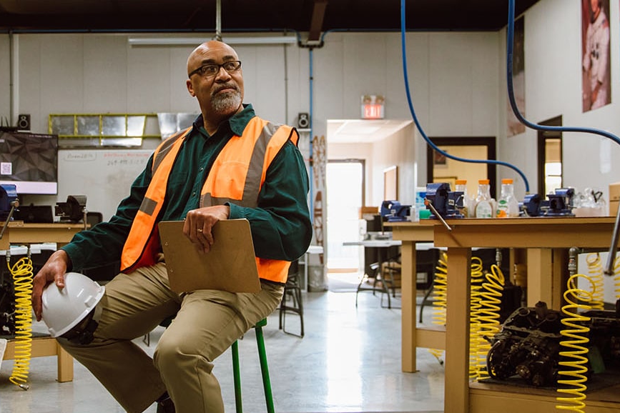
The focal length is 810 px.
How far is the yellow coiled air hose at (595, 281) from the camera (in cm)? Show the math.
Edges: (593, 254), (599, 309)
Physical span ≈ 37.3 cm
Apparent span = √((599 − 593)² + (309 − 254)²) = 55 px
Depth = focal length × physical span ÷ apparent span = 810 × 37.3 ÷ 55 = 549.3 cm
